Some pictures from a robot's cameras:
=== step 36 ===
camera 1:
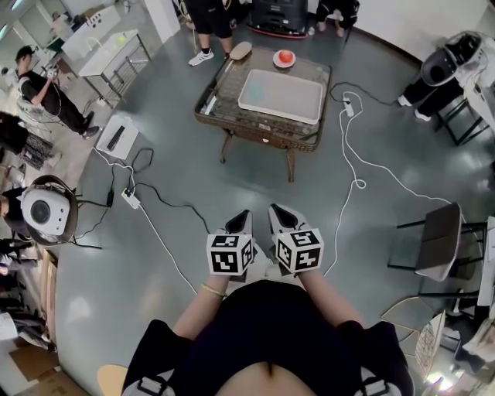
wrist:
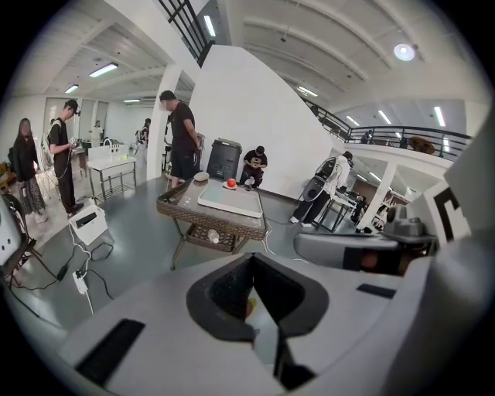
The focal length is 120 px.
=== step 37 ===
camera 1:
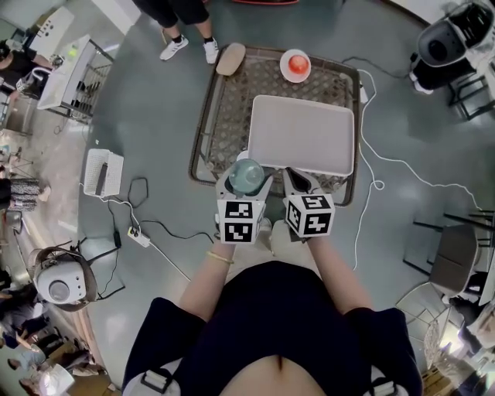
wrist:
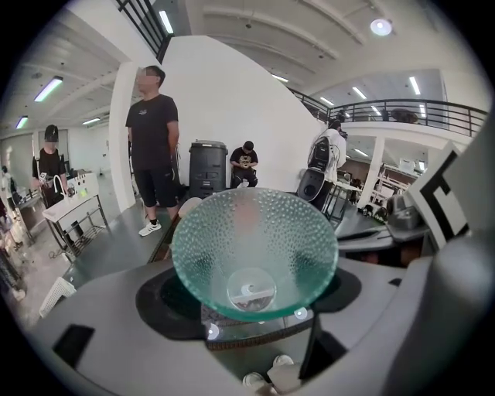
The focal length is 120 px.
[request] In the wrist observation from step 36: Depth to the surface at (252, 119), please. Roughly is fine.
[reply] 8 feet.
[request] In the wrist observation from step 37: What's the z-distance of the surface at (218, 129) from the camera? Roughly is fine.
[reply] 7 feet.
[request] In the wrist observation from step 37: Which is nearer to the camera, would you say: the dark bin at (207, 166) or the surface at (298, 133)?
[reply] The dark bin at (207, 166).
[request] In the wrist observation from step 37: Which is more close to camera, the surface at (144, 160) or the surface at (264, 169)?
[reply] The surface at (144, 160).
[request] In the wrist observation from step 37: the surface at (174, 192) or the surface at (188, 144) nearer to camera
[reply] The surface at (174, 192).
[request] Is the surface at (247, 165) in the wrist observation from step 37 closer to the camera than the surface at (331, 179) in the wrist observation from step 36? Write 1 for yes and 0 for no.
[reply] 0
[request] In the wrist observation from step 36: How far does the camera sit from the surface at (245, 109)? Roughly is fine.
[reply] 8 feet.
